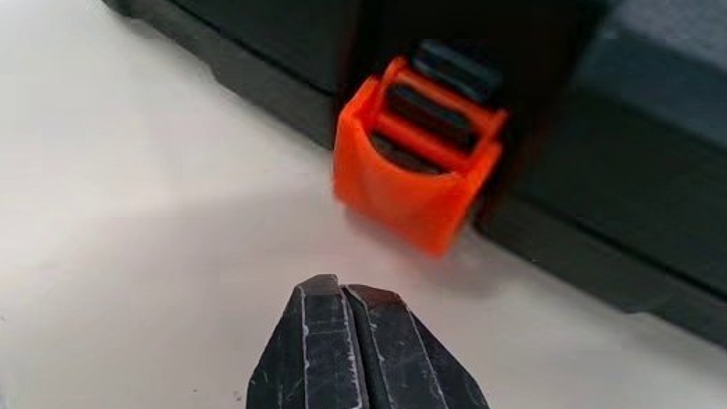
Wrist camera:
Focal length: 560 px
* **breadth of the orange latch at (410,175):** 2.8 cm.
